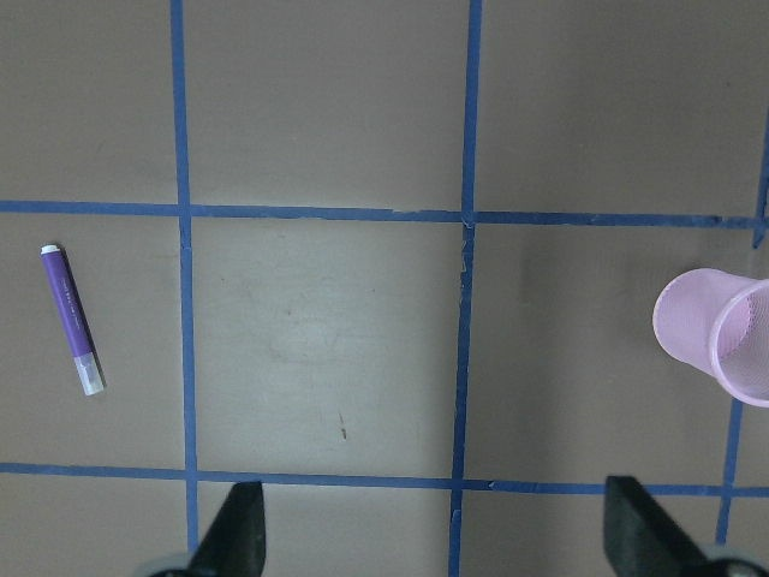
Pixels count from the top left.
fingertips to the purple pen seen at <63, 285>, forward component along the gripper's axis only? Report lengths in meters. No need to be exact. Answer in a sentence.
The forward offset of the purple pen seen at <63, 285> from the gripper's fingertips along the gripper's axis is 0.32 meters.
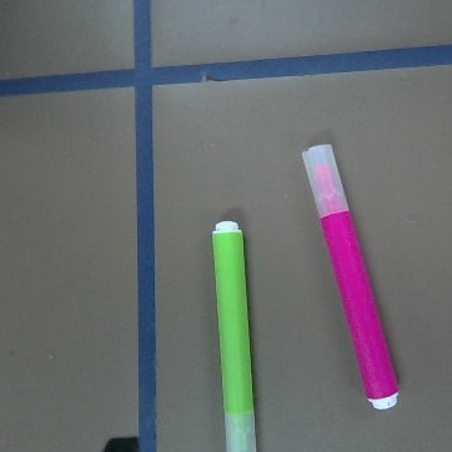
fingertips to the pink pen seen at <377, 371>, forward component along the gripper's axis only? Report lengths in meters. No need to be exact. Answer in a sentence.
The forward offset of the pink pen seen at <377, 371> from the gripper's fingertips along the gripper's axis is 0.12 meters.
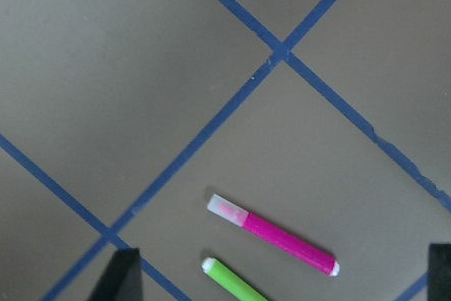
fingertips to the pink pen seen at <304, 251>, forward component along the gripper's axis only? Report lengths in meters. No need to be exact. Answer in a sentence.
The forward offset of the pink pen seen at <304, 251> from the gripper's fingertips along the gripper's axis is 0.25 meters.
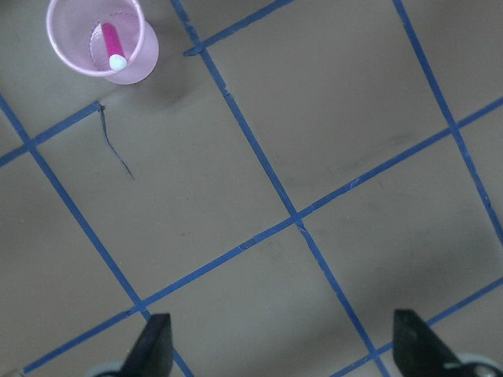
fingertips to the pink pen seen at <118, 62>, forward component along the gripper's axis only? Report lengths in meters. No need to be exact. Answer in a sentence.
The forward offset of the pink pen seen at <118, 62> from the gripper's fingertips along the gripper's axis is 0.18 meters.
